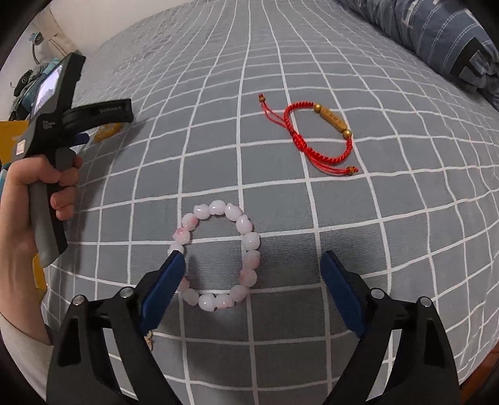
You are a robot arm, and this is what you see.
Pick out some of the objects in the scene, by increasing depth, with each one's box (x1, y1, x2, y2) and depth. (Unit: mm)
1. pink beaded bracelet: [168, 200, 260, 312], 109 mm
2. red braided bracelet: [259, 94, 358, 175], 137 mm

